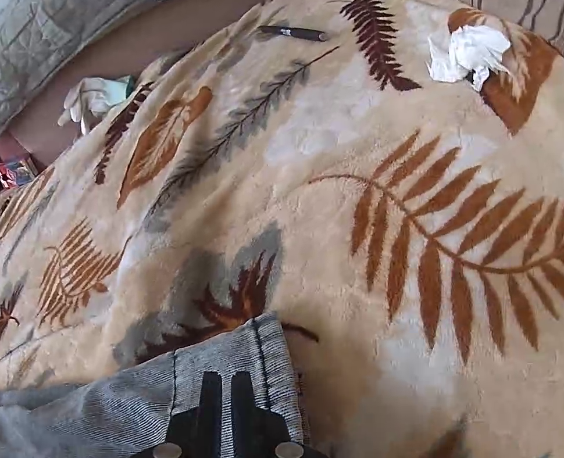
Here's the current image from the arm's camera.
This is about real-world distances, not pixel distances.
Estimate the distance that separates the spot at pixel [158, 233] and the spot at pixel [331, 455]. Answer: 18.9 cm
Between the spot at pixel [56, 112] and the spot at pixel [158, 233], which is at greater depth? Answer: The spot at pixel [56, 112]
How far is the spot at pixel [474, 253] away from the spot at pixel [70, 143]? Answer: 70.8 cm
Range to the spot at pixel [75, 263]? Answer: 34.0 cm
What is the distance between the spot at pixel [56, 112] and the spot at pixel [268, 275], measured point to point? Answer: 59.8 cm
